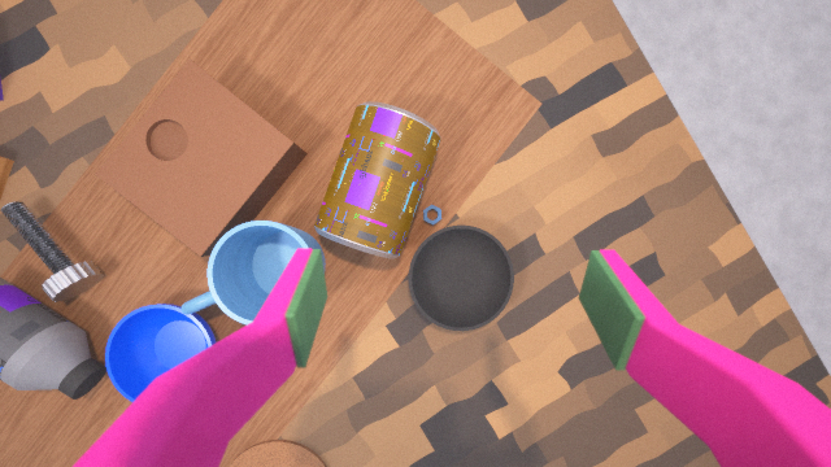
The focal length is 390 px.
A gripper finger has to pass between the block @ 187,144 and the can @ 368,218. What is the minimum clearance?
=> 1.4 inches
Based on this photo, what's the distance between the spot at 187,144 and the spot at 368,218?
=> 6.2 inches
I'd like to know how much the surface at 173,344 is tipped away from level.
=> 0 degrees
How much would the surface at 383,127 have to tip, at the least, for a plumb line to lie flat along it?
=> 80 degrees
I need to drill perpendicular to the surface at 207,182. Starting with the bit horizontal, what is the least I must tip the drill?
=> 90 degrees
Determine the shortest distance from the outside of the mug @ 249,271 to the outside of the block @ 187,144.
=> 0.4 inches
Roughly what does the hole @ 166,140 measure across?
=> 1.3 inches
